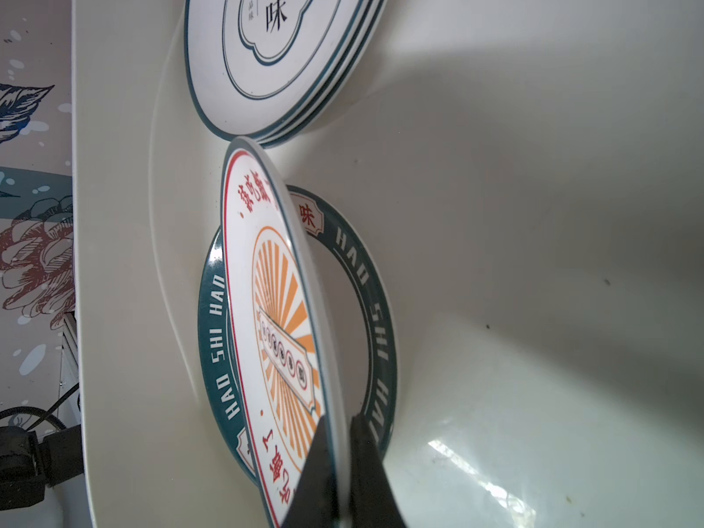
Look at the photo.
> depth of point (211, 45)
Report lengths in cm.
Estimated at 21.0 centimetres.
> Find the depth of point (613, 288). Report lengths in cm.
Somewhere near 10.2 centimetres.
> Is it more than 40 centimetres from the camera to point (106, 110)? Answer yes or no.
No.
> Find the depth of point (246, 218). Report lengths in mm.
Depth: 165 millimetres.
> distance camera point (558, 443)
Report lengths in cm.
It's 11.2 centimetres away.
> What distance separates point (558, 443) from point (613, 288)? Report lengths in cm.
Just about 5.6 centimetres.
